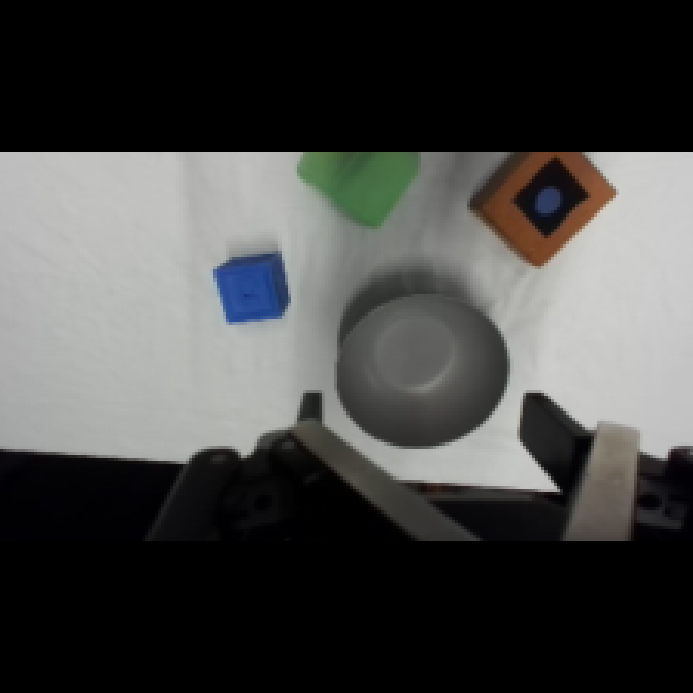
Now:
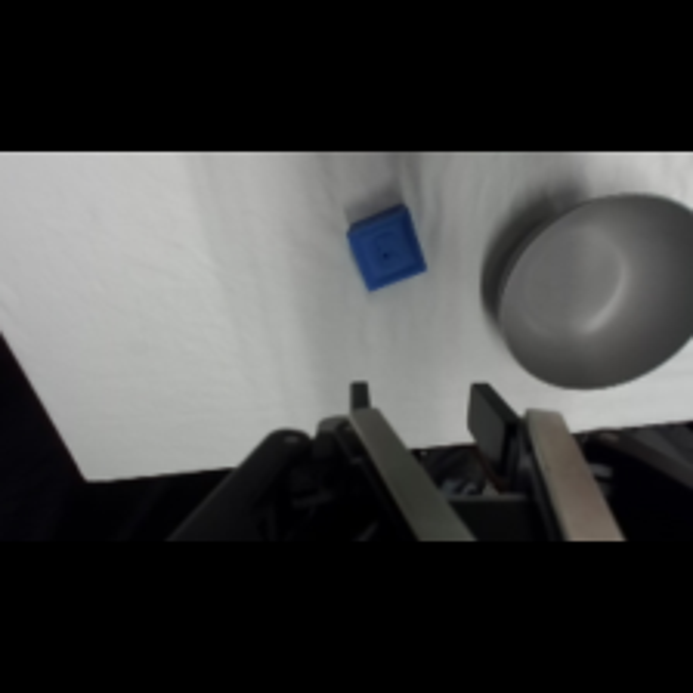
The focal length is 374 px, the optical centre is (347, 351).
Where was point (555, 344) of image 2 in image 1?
[392, 401]
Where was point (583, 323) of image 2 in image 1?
[415, 388]
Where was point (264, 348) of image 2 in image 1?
[133, 349]
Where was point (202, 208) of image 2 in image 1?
[90, 208]
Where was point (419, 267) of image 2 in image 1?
[275, 313]
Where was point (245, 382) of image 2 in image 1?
[109, 376]
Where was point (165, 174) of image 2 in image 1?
[57, 168]
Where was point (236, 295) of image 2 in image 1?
[112, 294]
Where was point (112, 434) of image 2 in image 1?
out of view
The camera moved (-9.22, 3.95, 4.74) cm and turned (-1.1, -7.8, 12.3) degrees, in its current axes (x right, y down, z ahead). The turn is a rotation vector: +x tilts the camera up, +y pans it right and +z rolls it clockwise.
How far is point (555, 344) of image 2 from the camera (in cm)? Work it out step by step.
In image 1: (392, 401)
Lens distortion: small
Without the rotation = (392, 401) rotated by (1.1, 7.8, -12.3) degrees = (454, 379)
Shift in x = 454 - 555 = -101 px
Pixels from centre = 454 - 347 = 107 px
Depth = (focal length * move right - pixels from centre * move ahead) / shift = (374 * (-9.22) - 107 * 4.74) / (-101) = (-3448.28 - 507.18) / (-101) = -3955.46 / (-101) = 39.2 cm
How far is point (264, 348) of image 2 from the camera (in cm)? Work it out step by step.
In image 1: (133, 349)
Lens distortion: small
Without the rotation = (133, 349) rotated by (1.1, 7.8, -12.3) degrees = (199, 380)
Shift in x = 199 - 264 = -65 px
Pixels from centre = 199 - 347 = -148 px
Depth = (focal length * move right - pixels from centre * move ahead) / shift = (374 * (-9.22) - (-148) * 4.74) / (-65) = (-3448.28 - (-701.52)) / (-65) = -2746.76 / (-65) = 42.3 cm
